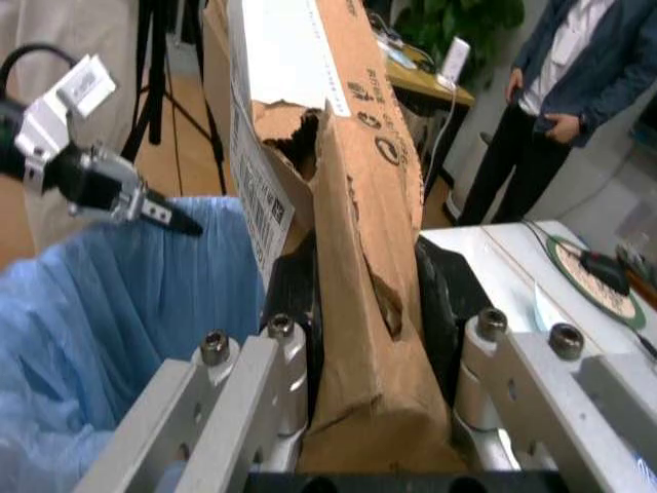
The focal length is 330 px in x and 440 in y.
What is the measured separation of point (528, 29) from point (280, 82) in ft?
9.735

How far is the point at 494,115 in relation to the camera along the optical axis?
266.0cm

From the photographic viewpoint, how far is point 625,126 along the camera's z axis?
2012mm

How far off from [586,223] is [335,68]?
105.05 inches

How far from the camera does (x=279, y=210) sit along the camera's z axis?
13.3 centimetres

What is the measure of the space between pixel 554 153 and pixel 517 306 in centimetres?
122.6

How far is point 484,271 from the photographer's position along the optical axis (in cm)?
57.5

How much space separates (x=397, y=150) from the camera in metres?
0.131

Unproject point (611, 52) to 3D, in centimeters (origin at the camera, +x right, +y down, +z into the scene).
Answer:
(111.5, -56.6, 129.6)

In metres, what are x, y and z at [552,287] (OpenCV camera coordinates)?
(0.438, 0.059, 0.639)

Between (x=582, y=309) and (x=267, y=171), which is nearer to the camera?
(x=267, y=171)

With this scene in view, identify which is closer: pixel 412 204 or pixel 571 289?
pixel 412 204

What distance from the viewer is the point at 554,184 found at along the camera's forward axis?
91.59 inches

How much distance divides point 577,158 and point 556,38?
3.522 ft

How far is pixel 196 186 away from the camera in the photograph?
1707 millimetres

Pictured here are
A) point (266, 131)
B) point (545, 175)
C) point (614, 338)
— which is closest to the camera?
point (266, 131)

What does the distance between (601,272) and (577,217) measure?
1851 mm

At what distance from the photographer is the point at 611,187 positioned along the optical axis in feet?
6.811

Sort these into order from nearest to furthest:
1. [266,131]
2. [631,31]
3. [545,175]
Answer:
1. [266,131]
2. [631,31]
3. [545,175]

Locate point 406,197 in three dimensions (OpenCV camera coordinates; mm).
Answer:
(30, -14, 125)

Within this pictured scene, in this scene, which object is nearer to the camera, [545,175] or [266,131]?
[266,131]

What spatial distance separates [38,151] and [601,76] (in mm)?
1774

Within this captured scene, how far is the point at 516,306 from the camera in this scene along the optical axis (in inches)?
21.31
